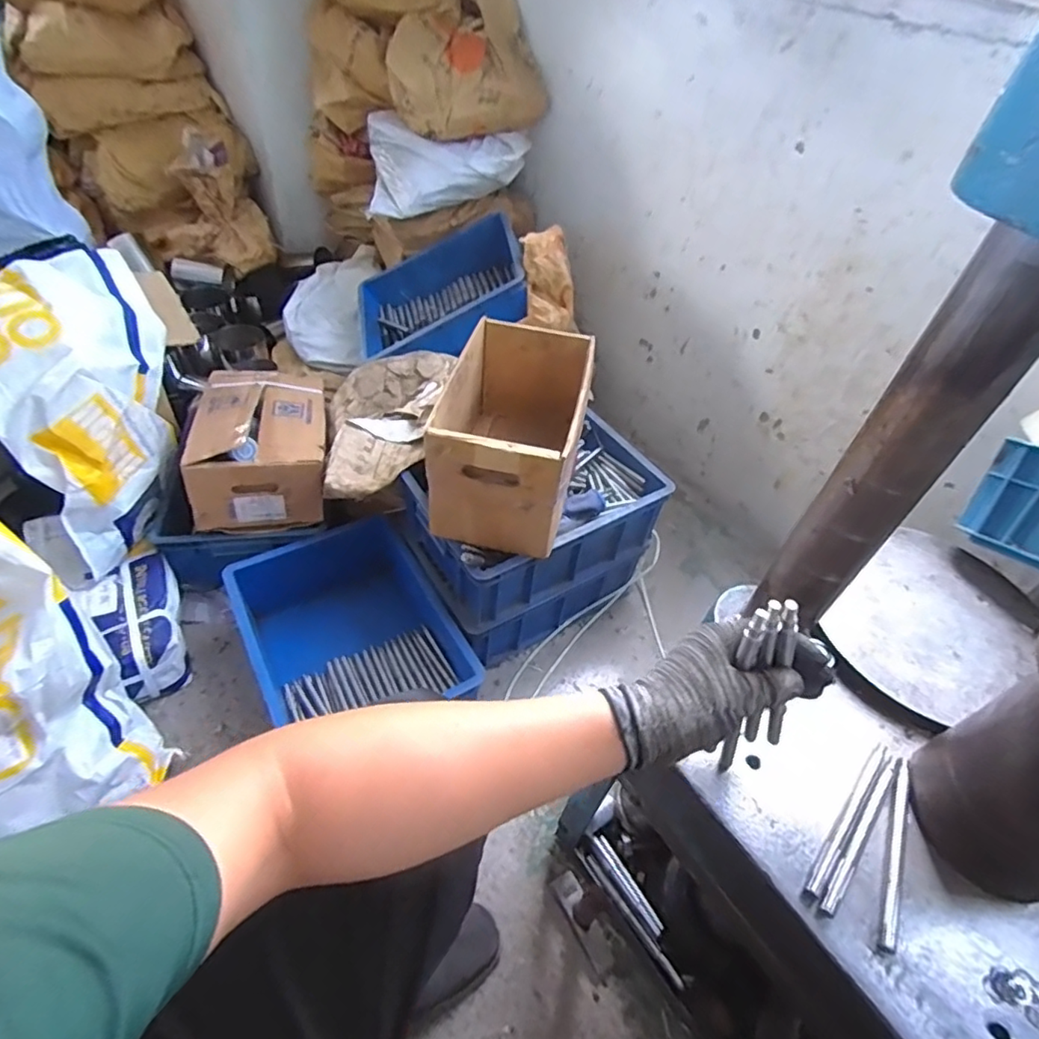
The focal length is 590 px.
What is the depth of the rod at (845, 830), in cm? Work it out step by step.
Endpoints: (885, 745), (806, 899)
Real size ≈ 14.8 cm
Size in pixels = √((885 - 806)² + (899 - 745)²) = 173 px
Depth = focal length × real size / size in pixels = 590 × 14.8 / 173 = 50.5 cm
